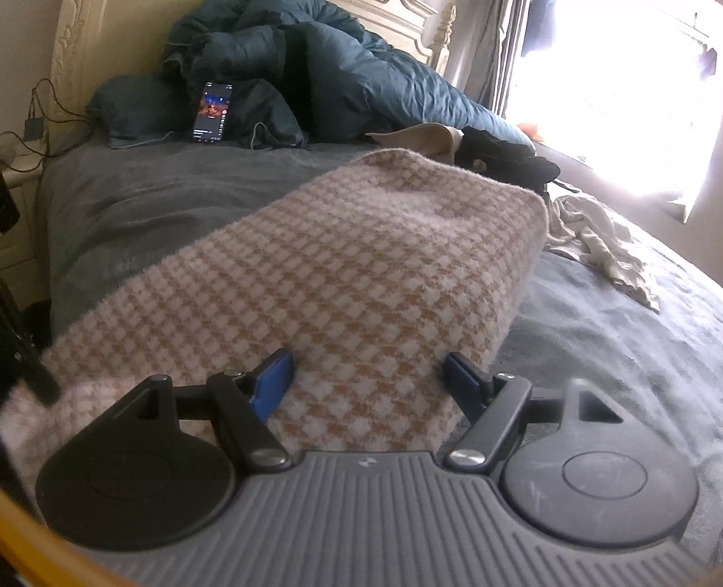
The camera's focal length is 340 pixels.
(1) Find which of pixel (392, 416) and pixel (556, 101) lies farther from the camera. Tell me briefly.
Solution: Comparing pixel (392, 416) with pixel (556, 101), the object at greater depth is pixel (556, 101).
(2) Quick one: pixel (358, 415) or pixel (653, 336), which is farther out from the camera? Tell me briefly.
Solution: Comparing pixel (653, 336) with pixel (358, 415), the object at greater depth is pixel (653, 336).
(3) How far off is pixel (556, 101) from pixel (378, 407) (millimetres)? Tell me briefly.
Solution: A string stretched from pixel (378, 407) to pixel (556, 101) would measure 2817 mm.
